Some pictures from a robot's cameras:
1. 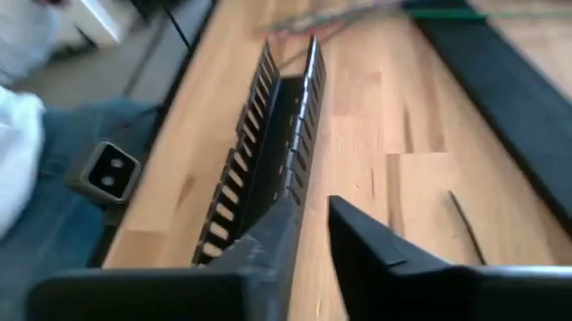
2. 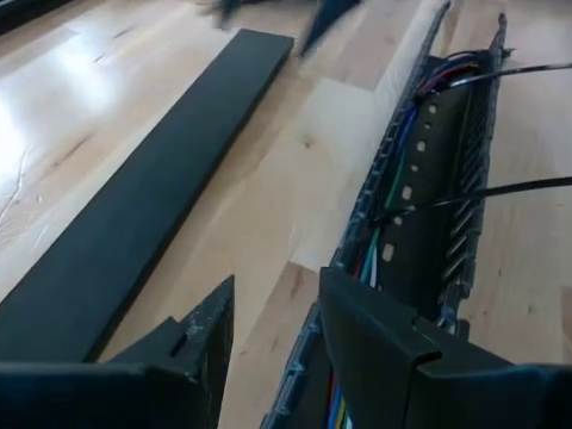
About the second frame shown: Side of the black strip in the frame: left.
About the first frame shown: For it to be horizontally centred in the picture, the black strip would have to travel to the left.
